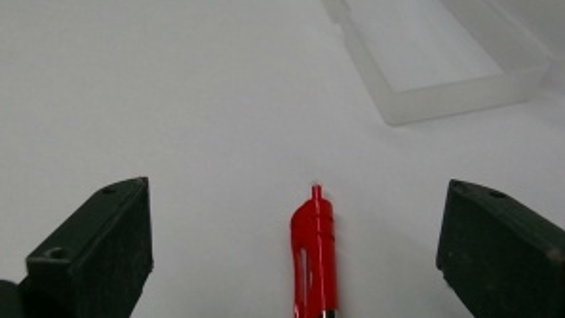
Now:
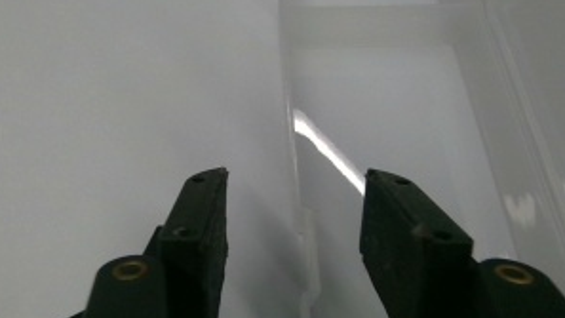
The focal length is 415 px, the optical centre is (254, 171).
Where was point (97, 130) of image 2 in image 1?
[219, 9]
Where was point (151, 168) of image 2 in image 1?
[252, 15]
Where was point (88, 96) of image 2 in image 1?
[209, 0]
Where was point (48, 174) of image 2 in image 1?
[198, 26]
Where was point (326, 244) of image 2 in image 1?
[352, 21]
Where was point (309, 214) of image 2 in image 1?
[340, 14]
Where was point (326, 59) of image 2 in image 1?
out of view
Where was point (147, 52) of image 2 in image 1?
out of view
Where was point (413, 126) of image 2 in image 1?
out of view
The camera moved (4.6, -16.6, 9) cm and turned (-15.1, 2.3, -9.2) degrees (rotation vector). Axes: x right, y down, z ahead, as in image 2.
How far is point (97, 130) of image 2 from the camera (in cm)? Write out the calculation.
Same point in image 1: (219, 9)
Lens distortion: small
Corrected for the turn = (219, 9) rotated by (15.1, -2.3, 9.2) degrees = (236, -141)
Disparity in y = -141 - 130 = -271 px
Pixels from centre = -141 - 171 = -312 px
Depth = (focal length · move down - pixels from centre · move ahead) / disparity = (415 · (-16.6) - (-312) · 9) / (-271) = (-6889 - (-2808)) / (-271) = -4081 / (-271) = 15.1 cm
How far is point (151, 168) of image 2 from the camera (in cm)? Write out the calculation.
Same point in image 1: (252, 15)
Lens distortion: small
Corrected for the turn = (252, 15) rotated by (15.1, -2.3, 9.2) degrees = (272, -126)
Disparity in y = -126 - 168 = -294 px
Pixels from centre = -126 - 171 = -297 px
Depth = (focal length · move down - pixels from centre · move ahead) / disparity = (415 · (-16.6) - (-297) · 9) / (-294) = (-6889 - (-2673)) / (-294) = -4216 / (-294) = 14.3 cm
